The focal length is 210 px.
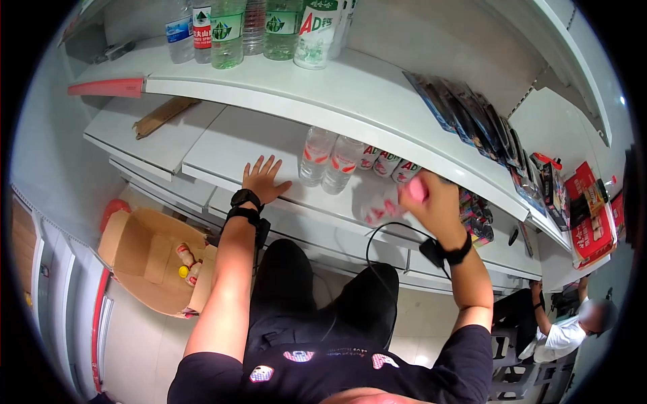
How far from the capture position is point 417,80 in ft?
1.30

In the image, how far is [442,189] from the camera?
0.941ft

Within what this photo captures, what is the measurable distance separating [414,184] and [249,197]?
31.8 cm

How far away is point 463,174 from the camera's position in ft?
0.92

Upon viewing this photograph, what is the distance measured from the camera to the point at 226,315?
23.9 cm

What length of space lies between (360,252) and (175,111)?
35.84 inches

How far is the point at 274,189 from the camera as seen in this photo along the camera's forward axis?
1.655ft

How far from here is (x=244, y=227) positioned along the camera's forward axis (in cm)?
36.4

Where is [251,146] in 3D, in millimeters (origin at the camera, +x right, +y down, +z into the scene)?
(-221, -154, 585)

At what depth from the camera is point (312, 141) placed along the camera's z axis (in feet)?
1.48

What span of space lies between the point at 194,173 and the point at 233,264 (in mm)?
364

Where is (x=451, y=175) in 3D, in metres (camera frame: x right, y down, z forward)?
(0.202, -0.035, 0.282)

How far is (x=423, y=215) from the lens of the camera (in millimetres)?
306

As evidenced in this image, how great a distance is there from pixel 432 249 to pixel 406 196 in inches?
5.24

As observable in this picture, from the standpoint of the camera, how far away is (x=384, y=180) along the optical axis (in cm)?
64.4

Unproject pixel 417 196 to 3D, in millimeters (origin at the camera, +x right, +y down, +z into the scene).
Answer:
(151, -1, 313)
